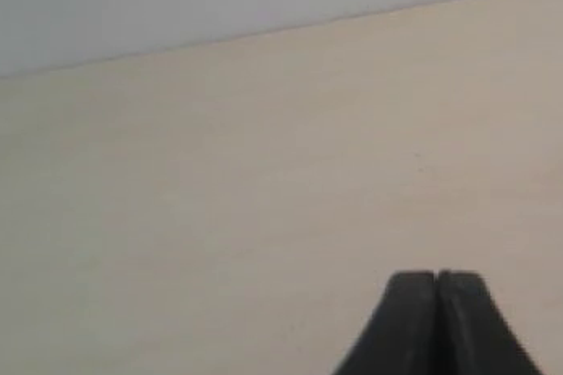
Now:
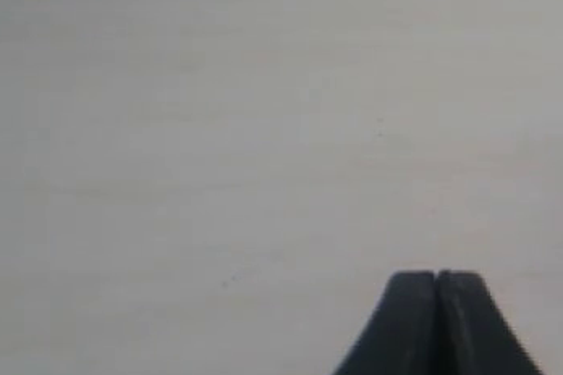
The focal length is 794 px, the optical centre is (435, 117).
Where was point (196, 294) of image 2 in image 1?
[256, 349]
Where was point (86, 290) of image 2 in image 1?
[152, 357]
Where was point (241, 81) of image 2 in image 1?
[280, 133]
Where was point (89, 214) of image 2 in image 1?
[148, 282]
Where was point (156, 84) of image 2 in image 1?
[199, 148]
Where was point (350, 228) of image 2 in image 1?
[399, 266]
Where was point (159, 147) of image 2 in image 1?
[208, 209]
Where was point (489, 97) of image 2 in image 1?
[523, 117]
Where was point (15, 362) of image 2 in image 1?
out of view
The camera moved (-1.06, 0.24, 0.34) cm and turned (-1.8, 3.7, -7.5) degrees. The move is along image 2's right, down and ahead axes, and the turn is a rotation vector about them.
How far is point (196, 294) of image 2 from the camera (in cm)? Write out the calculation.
In image 1: (256, 349)
Lens distortion: small
Corrected for the turn = (256, 349) rotated by (1.8, -3.7, 7.5) degrees = (175, 297)
Shift in x = 175 - 196 = -21 px
Pixels from centre = 175 - 435 = -260 px
Depth = (focal length · move right - pixels from centre · move ahead) / shift = (794 · (-1.06) - (-260) · 0.34) / (-21) = (-841.64 - (-88.4)) / (-21) = -753.24 / (-21) = 35.9 cm
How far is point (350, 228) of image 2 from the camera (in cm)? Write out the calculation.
In image 1: (399, 266)
Lens distortion: small
Corrected for the turn = (399, 266) rotated by (1.8, -3.7, 7.5) degrees = (330, 232)
Shift in x = 330 - 350 = -20 px
Pixels from centre = 330 - 435 = -105 px
Depth = (focal length · move right - pixels from centre · move ahead) / shift = (794 · (-1.06) - (-105) · 0.34) / (-20) = (-841.64 - (-35.7)) / (-20) = -805.94 / (-20) = 40.3 cm
